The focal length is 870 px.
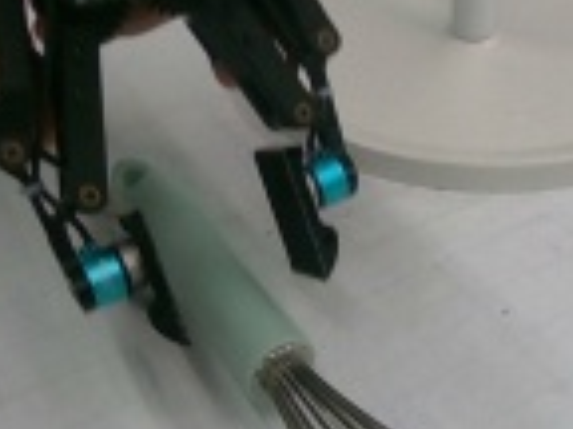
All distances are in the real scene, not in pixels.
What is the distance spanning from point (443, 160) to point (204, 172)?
0.092 meters

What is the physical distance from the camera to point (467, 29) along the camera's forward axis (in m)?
0.383

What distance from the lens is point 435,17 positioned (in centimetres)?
40.6

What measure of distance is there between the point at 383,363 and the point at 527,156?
105mm

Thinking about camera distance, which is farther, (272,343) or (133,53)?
(133,53)

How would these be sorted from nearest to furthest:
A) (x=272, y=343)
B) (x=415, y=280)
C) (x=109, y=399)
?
1. (x=272, y=343)
2. (x=109, y=399)
3. (x=415, y=280)

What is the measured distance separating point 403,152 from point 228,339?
4.55 inches

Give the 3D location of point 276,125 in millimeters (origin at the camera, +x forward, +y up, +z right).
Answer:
(243, 25, -3)

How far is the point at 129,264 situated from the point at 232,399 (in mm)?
54

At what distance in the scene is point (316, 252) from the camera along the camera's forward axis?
24.8 centimetres

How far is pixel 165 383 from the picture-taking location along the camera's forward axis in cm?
26.0

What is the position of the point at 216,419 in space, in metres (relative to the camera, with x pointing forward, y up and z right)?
(0.249, -0.057, -0.020)

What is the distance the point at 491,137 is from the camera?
32.7cm

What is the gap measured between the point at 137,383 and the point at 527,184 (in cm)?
15.5

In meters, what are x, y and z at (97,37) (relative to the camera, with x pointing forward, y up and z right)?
(0.217, 0.045, -0.048)

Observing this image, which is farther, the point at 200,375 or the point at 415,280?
the point at 415,280

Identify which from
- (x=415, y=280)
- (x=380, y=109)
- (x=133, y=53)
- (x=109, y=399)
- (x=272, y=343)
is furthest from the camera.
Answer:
(x=133, y=53)

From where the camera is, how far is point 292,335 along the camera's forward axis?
0.234 m

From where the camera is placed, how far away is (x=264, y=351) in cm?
23.1

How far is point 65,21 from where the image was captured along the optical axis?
212 mm

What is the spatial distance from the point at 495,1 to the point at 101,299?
0.272m

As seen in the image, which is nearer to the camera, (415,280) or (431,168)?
(415,280)

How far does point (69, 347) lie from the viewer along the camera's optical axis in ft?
0.896
